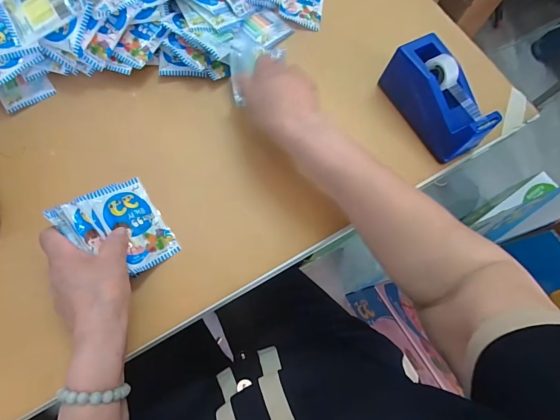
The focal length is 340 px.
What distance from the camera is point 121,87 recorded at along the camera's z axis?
1.496 feet

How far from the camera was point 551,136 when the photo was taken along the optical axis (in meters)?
1.376

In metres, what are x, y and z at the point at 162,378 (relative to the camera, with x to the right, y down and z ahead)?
(-0.163, 0.232, 0.448)

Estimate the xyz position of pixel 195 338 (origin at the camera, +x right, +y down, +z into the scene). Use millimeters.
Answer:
(-124, 188, 481)

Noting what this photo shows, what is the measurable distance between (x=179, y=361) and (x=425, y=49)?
52.8cm

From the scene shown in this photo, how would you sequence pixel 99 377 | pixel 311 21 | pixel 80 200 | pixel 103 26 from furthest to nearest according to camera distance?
pixel 311 21 → pixel 103 26 → pixel 80 200 → pixel 99 377

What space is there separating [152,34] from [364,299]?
0.797 m

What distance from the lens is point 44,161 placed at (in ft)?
1.331

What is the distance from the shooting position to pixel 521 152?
1.275 m

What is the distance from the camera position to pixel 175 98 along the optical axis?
0.459 meters

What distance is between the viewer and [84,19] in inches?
15.58

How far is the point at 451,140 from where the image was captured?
44.6cm

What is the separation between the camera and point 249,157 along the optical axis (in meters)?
0.444

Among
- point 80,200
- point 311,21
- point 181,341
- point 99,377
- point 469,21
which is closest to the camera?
point 99,377

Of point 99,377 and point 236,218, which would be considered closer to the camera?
point 99,377

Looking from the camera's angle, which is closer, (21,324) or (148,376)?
(21,324)

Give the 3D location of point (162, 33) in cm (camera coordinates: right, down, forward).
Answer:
(-16.3, -24.3, 45.2)

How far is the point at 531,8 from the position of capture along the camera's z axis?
158.3 centimetres

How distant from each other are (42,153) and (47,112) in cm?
6.0

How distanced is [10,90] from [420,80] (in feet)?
1.757

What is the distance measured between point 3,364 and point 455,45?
73.3cm

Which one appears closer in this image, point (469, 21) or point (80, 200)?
point (80, 200)

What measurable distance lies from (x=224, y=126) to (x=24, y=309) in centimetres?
32.4
